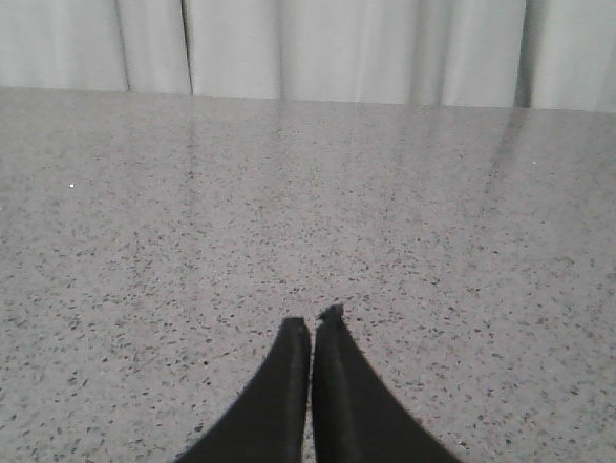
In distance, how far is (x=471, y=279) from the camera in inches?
11.57

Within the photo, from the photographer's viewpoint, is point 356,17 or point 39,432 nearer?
point 39,432

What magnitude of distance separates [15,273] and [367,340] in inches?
7.42

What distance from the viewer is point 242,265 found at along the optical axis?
0.30 m

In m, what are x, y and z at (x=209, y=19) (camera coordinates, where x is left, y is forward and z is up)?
(0.110, 0.569, 0.236)

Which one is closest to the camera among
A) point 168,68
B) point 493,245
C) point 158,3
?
point 493,245

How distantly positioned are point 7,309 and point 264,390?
0.22 m

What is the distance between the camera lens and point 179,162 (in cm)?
43.2

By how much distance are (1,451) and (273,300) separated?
0.13 m

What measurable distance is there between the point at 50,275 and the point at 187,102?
1.158 feet

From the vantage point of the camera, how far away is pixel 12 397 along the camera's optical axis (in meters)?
0.21

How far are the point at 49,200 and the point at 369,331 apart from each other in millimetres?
243

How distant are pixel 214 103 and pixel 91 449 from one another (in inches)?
18.16

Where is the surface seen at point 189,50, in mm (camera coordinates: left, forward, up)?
(136, 590, 207)

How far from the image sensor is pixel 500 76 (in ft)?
2.05

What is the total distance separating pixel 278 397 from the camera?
82 millimetres

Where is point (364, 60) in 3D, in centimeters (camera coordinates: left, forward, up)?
(-6.6, 59.9, 20.1)

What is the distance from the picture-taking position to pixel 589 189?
42.1cm

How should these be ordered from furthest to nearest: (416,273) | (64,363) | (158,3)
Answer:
(158,3), (416,273), (64,363)

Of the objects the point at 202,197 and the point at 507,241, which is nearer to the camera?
the point at 507,241

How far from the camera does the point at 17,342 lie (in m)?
0.23

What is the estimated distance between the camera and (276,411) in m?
0.08

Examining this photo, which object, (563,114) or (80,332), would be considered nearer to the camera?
(80,332)
